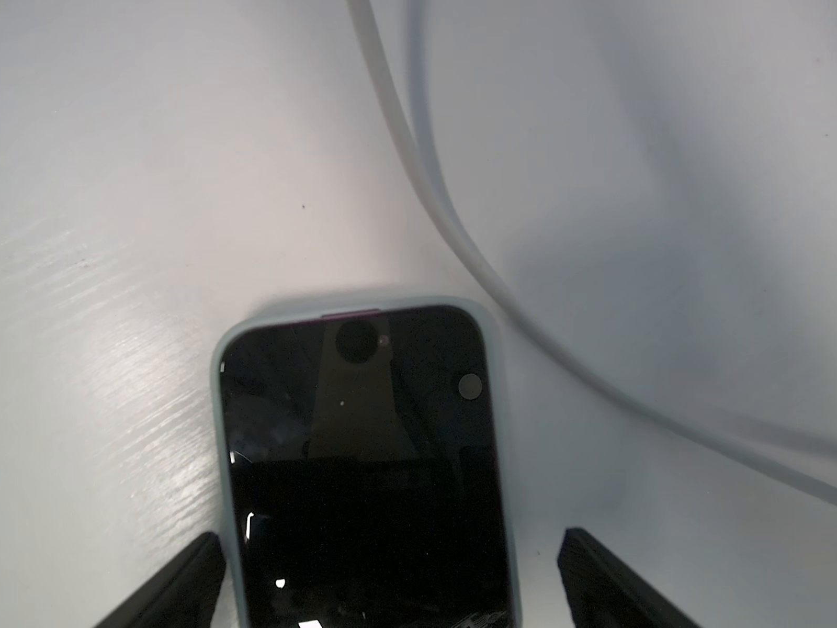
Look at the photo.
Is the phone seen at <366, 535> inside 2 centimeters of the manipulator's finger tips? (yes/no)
Yes.

